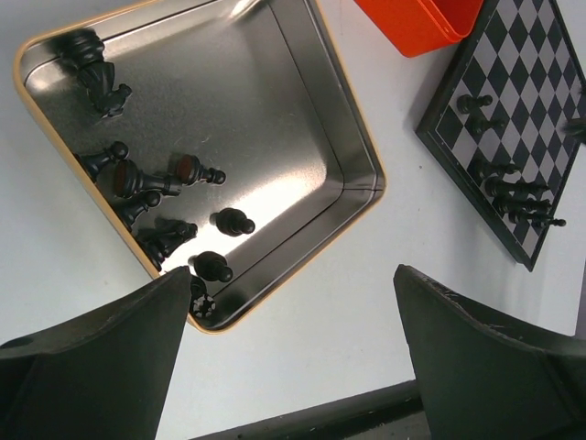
When you look at this photo, can you tell me which of the two, the board at pixel [517, 59] or the round-headed black pawn at pixel [233, 222], is positioned farther away from the camera that took it?
1: the board
2: the round-headed black pawn
Answer: 1
longest dimension the round-headed black pawn at pixel [233, 222]
(in metres)
Answer: 0.028 m.
Am I right that the round-headed black pawn at pixel [233, 222] is wider than 0.04 m?
1: Yes
2: No
Answer: 2
Measure the round-headed black pawn at pixel [233, 222] to the board at pixel [517, 59], straight line.
1: 3.958 m
2: 1.877 m
3: 0.423 m
4: 0.891 m
Answer: 3
